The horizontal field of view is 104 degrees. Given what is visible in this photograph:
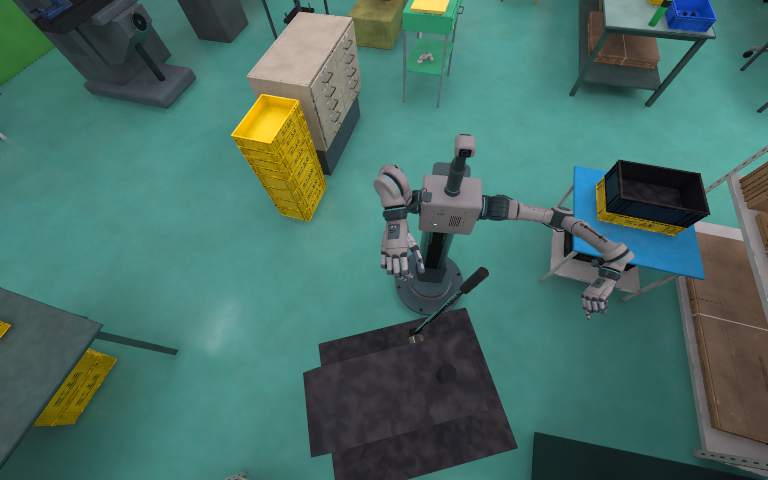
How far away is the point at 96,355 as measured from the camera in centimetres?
212.5

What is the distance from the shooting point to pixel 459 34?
4.13 metres

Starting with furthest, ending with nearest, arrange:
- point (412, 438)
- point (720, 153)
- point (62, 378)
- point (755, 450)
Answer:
point (720, 153)
point (755, 450)
point (62, 378)
point (412, 438)

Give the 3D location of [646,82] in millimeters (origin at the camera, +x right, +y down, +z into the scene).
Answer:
(2781, -1669, 3174)

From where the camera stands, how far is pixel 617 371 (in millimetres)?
2064

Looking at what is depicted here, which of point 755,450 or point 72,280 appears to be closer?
point 755,450

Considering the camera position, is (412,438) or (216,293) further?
(216,293)

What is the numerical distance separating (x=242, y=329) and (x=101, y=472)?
114.7cm

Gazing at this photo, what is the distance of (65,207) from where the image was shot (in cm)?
298.8

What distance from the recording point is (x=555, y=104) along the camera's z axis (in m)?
3.37

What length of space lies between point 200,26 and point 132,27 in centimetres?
141.5

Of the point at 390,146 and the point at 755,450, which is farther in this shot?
the point at 390,146

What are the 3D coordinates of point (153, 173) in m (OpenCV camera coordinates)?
(-2.425, -0.700, 3.153)

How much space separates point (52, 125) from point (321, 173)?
3.58 m

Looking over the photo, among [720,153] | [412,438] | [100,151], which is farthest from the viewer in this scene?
[100,151]

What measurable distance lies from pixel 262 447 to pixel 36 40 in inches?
249.82

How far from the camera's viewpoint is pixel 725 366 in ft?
6.25

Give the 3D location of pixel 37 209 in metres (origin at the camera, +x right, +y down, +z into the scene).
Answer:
(-3.461, -0.305, 2.993)

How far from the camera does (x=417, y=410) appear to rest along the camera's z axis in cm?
76.1

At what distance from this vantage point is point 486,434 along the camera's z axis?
4.086ft

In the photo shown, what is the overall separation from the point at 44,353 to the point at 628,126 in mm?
4968

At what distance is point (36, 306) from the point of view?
169.9 centimetres

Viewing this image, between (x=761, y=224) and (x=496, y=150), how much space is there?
1.89 m
